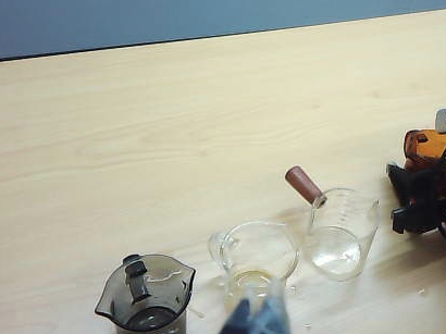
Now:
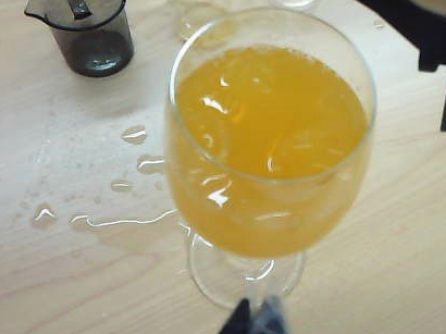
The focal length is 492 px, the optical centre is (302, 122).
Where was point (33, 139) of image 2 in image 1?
out of view
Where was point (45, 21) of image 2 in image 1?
[112, 319]
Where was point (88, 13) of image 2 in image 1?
[147, 295]
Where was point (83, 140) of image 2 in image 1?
out of view
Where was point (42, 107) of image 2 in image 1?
out of view
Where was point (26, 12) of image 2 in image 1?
[96, 311]
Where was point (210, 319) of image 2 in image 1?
out of view
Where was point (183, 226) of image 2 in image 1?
out of view
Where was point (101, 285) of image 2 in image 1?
out of view
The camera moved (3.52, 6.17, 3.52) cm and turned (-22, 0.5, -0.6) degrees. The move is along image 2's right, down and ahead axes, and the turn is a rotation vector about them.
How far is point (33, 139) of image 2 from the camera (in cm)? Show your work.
Match in image 1: out of view, so can't triangulate
Depth ≈ 33.9 cm
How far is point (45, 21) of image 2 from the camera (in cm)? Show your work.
Match in image 1: (112, 319)
Lens distortion: small
Corrected for the turn = (112, 319) rotated by (22, -0.5, 0.6) degrees = (120, 119)
Parallax in y = 119 - 21 = 98 px
Pixels from centre = 119 - 122 = -3 px
Depth = (focal length * move down - pixels from centre * move ahead) / parallax = (492 * 6.17 - (-3) * 3.52) / 98 = (3035.64 - (-10.56)) / 98 = 3046.2 / 98 = 31.1 cm
